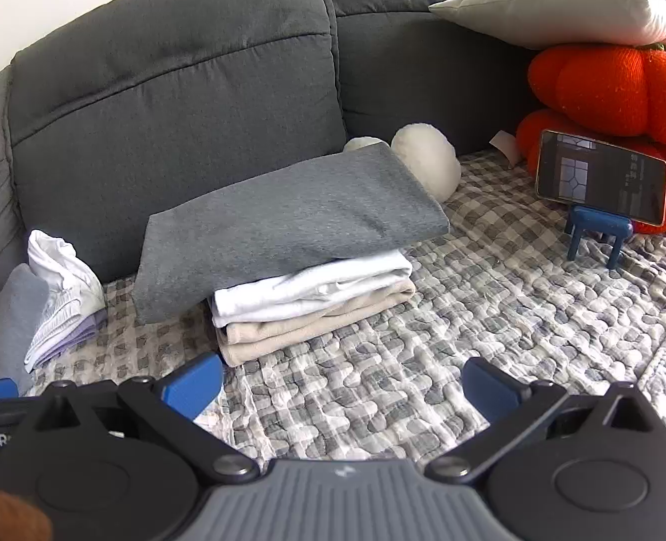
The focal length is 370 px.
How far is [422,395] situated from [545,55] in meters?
0.50

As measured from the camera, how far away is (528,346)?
0.28 meters

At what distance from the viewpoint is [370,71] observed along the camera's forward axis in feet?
1.72

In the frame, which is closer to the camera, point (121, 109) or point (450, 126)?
point (121, 109)

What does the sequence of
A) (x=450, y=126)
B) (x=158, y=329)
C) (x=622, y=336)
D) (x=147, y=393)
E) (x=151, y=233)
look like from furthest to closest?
(x=450, y=126), (x=158, y=329), (x=151, y=233), (x=622, y=336), (x=147, y=393)

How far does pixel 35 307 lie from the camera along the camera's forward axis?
0.33 meters

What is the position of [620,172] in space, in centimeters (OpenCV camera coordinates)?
(30.5, -10.3, 29.8)

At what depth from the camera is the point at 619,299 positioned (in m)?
0.29

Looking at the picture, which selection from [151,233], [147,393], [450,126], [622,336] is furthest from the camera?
[450,126]

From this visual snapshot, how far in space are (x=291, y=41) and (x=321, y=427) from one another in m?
0.50

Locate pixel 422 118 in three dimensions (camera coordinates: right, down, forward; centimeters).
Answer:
(14.2, -24.1, 54.6)

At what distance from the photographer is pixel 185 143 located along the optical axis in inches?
17.45

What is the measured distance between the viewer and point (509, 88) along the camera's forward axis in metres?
0.54

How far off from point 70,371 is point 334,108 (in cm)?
50.2

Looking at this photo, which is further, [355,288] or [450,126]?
[450,126]

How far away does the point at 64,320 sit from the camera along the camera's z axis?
364mm

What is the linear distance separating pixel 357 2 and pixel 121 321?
0.60 m

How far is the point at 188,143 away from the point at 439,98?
1.276ft

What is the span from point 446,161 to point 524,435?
42.4cm

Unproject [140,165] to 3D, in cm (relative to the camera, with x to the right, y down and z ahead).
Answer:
(-25.7, -13.9, 43.6)

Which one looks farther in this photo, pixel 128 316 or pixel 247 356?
pixel 128 316

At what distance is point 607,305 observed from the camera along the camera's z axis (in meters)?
0.29

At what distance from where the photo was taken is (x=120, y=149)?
43.1 centimetres
